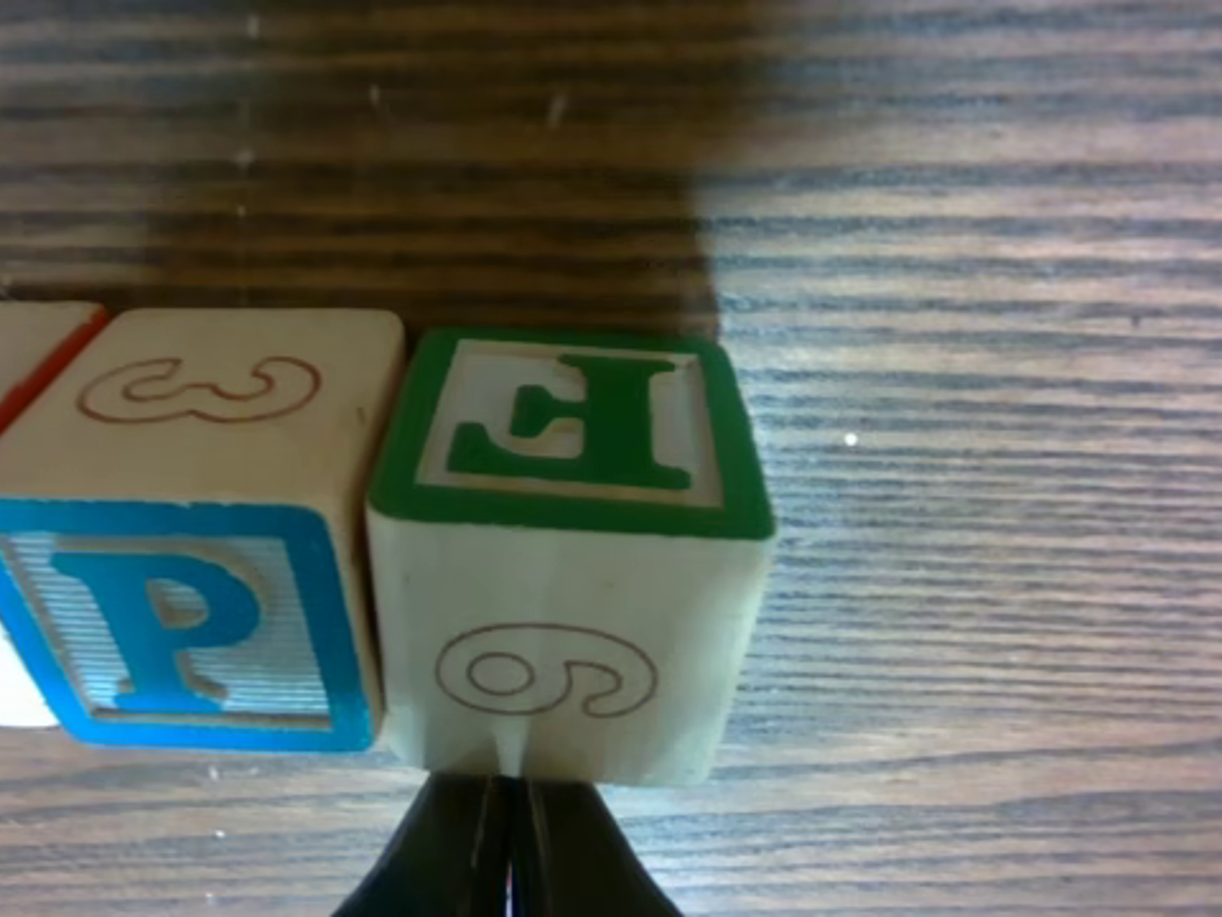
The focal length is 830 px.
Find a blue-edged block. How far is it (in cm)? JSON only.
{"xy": [72, 559], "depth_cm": 6.2}
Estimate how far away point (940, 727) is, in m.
0.113
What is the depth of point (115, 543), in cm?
6.0
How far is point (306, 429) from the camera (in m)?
0.064
